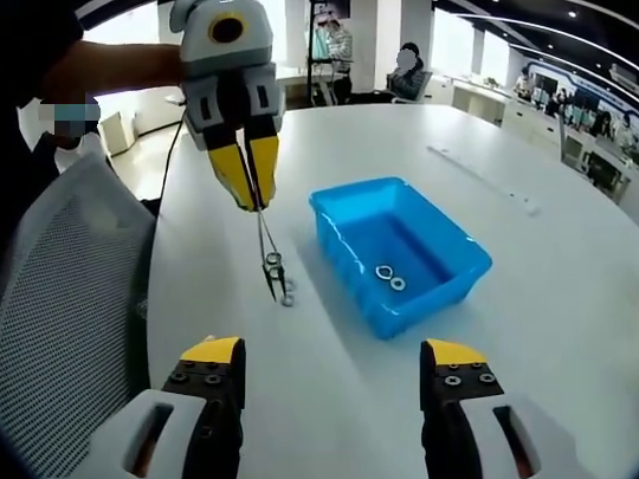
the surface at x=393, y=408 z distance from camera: 15.0 centimeters
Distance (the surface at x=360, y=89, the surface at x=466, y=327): 465.1 centimeters
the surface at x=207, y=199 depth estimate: 36.9 centimeters
